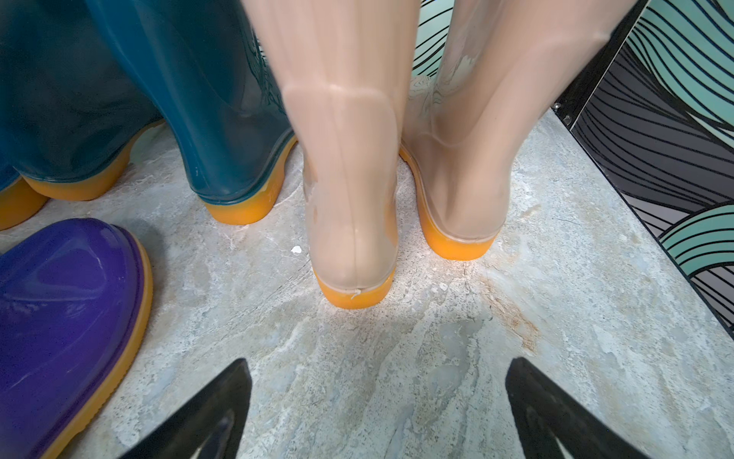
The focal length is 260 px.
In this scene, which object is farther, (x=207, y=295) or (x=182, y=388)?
(x=207, y=295)

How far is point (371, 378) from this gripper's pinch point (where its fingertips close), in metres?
0.078

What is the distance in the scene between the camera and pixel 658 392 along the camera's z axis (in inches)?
6.39

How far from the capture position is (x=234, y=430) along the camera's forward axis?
88mm

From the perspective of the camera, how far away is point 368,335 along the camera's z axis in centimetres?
17.9

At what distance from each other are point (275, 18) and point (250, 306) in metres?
0.174

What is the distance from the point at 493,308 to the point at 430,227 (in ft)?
0.237

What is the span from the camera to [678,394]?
0.162 meters

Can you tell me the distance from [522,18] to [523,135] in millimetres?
49

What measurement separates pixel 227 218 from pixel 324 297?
10.9 cm

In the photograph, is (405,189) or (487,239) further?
(405,189)

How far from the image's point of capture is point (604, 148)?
361mm

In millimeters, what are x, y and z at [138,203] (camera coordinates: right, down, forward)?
(-220, -20, 240)

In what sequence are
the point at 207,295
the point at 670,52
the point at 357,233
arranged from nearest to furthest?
the point at 357,233, the point at 207,295, the point at 670,52

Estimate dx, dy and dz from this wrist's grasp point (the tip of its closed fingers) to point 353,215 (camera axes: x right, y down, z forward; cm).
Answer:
(-1.0, -5.6, 2.7)

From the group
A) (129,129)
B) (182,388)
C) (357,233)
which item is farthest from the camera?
(129,129)

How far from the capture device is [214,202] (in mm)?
206

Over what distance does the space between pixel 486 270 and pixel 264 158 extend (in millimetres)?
206

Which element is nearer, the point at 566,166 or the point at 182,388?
the point at 182,388

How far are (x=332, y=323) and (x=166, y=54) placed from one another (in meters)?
0.178

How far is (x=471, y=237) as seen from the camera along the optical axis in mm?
188

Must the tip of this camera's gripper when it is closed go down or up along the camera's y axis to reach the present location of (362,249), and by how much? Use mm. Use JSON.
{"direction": "up", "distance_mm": 39}

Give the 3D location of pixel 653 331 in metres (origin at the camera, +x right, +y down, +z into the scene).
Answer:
(0.201, 0.070, 0.185)

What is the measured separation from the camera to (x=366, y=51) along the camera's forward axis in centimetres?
6.4

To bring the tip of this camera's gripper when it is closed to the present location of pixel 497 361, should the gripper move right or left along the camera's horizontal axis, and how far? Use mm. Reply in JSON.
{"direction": "right", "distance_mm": 82}

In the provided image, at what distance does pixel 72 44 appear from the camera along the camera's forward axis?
0.184 meters

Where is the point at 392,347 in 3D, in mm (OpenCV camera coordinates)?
(13, 76, 175)
